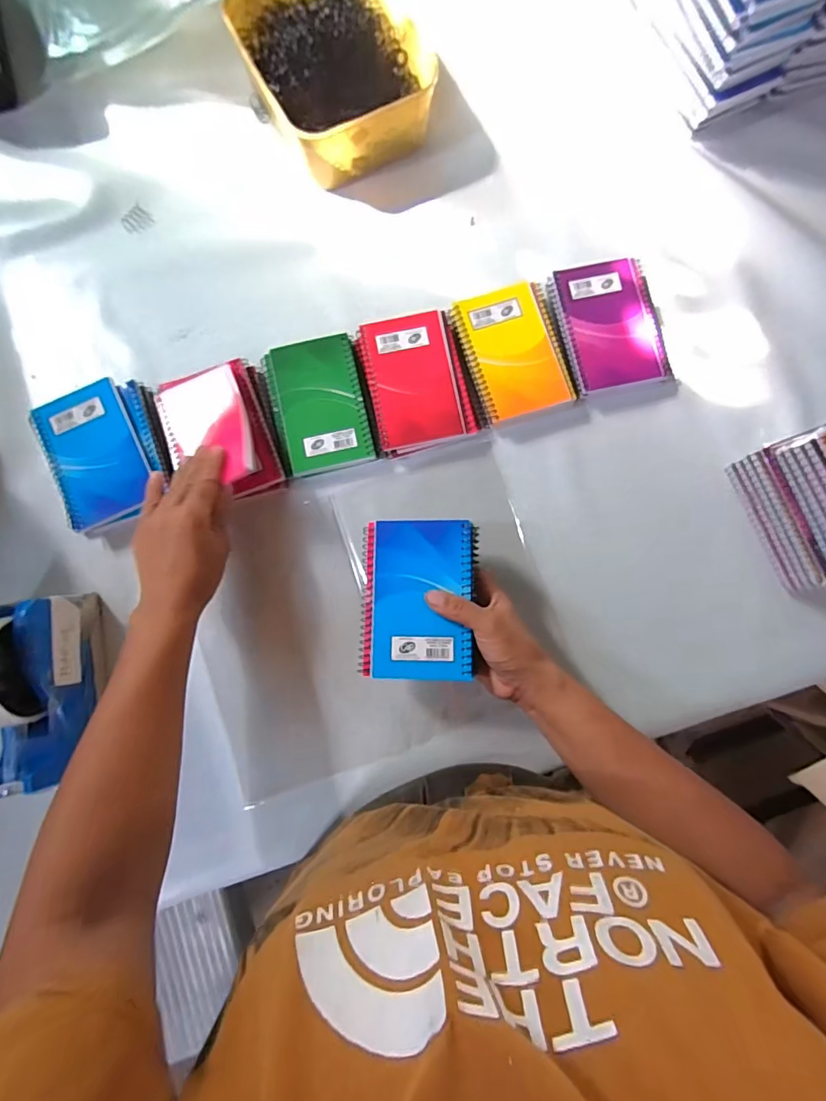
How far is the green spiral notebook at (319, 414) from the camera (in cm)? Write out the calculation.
Opposite edges: (304, 341), (333, 469)
Physical span ≈ 13.0 cm
Apparent span = sqrt((333 - 304)^2 + (469 - 341)^2) = 131 px
Focal length ≈ 490 px
Distance = focal length * physical span / apparent span = 490 * 13.0 / 131 = 48.6 cm
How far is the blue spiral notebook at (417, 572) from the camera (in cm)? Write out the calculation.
Opposite edges: (419, 520), (419, 681)
Physical span ≈ 13.3 cm
Apparent span = 681 - 520 = 161 px
Distance = focal length * physical span / apparent span = 490 * 13.3 / 161 = 40.5 cm
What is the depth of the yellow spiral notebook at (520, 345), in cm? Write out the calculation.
Opposite edges: (491, 292), (534, 414)
Physical span ≈ 12.7 cm
Apparent span = sqrt((534 - 491)^2 + (414 - 292)^2) = 129 px
Distance = focal length * physical span / apparent span = 490 * 12.7 / 129 = 48.2 cm
